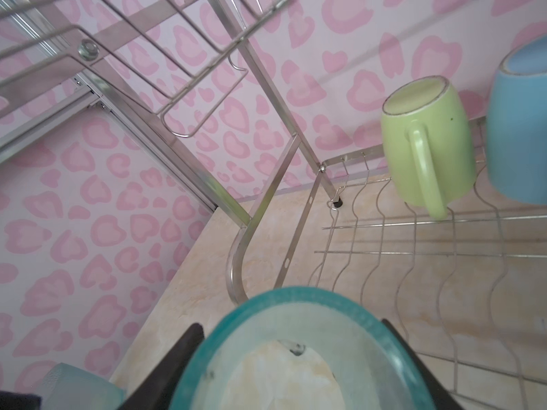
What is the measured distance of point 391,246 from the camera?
11.73 inches

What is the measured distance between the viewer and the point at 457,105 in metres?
0.191

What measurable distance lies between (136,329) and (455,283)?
0.686m

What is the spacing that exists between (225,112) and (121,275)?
45.1 centimetres

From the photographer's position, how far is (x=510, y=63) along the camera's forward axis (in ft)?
0.529

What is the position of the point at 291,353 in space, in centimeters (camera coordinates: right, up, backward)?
(2.4, -17.6, -28.9)

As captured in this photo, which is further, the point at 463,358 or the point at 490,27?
the point at 490,27

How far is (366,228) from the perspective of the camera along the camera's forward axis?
340mm

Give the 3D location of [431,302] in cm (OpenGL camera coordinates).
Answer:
(16.7, -9.6, -23.2)

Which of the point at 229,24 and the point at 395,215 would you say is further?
the point at 395,215

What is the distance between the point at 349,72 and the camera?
1.115ft

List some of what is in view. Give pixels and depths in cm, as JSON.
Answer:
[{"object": "blue mug", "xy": [545, 124], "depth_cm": 14.8}, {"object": "green mug", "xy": [428, 149], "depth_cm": 19.1}]

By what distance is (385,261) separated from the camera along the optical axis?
290 millimetres

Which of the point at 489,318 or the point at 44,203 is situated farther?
the point at 44,203

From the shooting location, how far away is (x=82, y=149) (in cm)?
55.9

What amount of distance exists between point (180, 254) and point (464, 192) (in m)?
0.686

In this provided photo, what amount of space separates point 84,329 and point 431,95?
73.6cm

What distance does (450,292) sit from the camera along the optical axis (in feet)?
0.746
